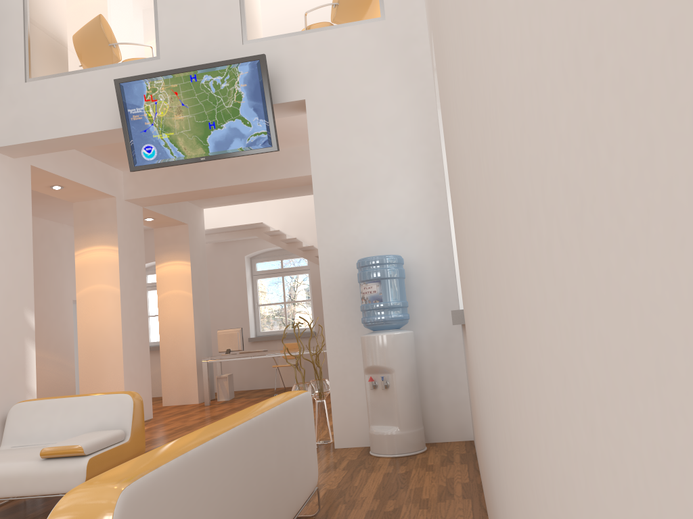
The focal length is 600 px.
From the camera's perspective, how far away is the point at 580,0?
26 centimetres

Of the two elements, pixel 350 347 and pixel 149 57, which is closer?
pixel 350 347

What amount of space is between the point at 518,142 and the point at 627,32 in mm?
290

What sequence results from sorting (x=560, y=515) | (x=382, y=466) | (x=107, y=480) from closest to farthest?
(x=560, y=515) < (x=107, y=480) < (x=382, y=466)

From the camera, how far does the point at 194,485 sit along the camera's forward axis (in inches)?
62.4

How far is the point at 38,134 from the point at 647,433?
20.9ft

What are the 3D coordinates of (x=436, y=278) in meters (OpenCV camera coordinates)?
(0.74, 0.15, 4.91)

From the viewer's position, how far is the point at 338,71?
524 cm

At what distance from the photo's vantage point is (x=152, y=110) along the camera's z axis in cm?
531

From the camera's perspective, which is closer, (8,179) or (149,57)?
(149,57)

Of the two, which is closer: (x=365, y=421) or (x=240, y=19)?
(x=365, y=421)

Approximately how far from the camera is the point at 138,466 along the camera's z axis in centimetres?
141

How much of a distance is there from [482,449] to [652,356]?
2472mm

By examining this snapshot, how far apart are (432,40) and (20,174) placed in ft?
15.2

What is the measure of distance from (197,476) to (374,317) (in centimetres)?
299

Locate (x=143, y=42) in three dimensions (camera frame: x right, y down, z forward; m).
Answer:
(-1.90, -2.03, 5.63)

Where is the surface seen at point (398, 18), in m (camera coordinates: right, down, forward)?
(0.45, -2.09, 5.20)

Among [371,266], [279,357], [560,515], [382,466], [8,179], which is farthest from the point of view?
[279,357]

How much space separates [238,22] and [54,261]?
7112 millimetres

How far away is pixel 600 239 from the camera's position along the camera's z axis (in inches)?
10.6

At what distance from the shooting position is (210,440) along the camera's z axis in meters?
1.75

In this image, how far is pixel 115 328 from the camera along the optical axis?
779cm

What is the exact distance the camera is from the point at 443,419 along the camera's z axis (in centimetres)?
478
